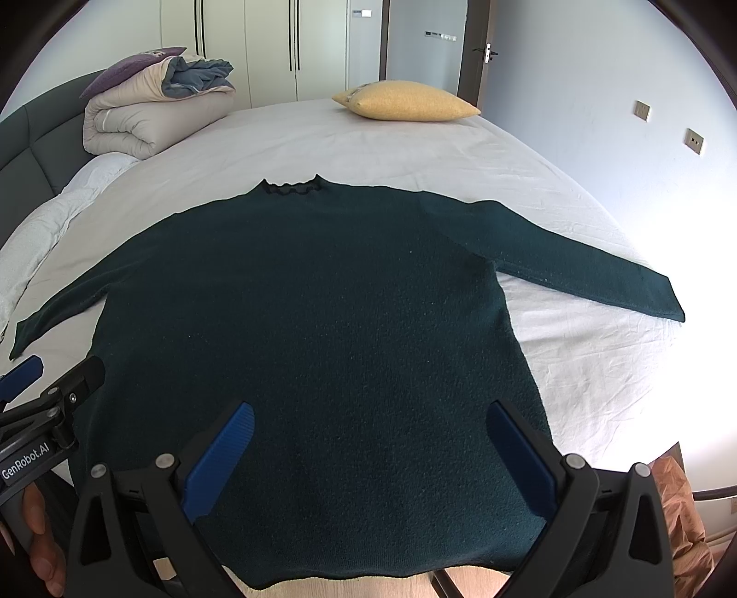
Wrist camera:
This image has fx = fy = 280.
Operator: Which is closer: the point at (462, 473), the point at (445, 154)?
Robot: point at (462, 473)
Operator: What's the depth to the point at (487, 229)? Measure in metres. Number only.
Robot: 0.348
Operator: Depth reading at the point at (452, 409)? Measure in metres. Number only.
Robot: 0.195
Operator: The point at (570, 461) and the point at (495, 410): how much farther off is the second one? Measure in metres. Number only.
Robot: 0.038
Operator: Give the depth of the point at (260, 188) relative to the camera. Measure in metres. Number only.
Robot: 0.418
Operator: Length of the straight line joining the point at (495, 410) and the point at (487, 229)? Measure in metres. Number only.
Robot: 0.310
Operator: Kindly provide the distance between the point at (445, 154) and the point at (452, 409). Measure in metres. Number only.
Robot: 0.614
